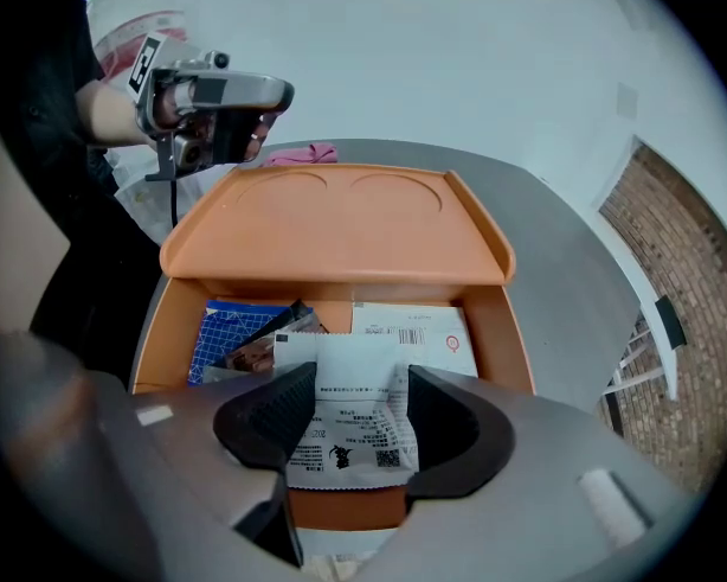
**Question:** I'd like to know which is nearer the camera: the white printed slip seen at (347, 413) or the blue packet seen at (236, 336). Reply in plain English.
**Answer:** Comparing the white printed slip seen at (347, 413) and the blue packet seen at (236, 336), the smaller distance from the camera belongs to the white printed slip.

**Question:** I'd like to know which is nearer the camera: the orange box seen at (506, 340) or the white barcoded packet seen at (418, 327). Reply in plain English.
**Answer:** Comparing the orange box seen at (506, 340) and the white barcoded packet seen at (418, 327), the smaller distance from the camera belongs to the orange box.

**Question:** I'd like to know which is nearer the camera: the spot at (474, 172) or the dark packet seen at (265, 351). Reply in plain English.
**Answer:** Comparing the spot at (474, 172) and the dark packet seen at (265, 351), the smaller distance from the camera belongs to the dark packet seen at (265, 351).

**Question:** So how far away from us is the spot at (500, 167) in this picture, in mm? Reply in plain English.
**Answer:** The z-distance from the camera to the spot at (500, 167) is 476 millimeters.

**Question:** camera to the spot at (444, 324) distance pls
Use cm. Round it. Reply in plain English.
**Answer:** The spot at (444, 324) appears at a camera distance of 14 centimeters.

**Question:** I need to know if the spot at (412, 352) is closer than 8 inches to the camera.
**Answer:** Yes

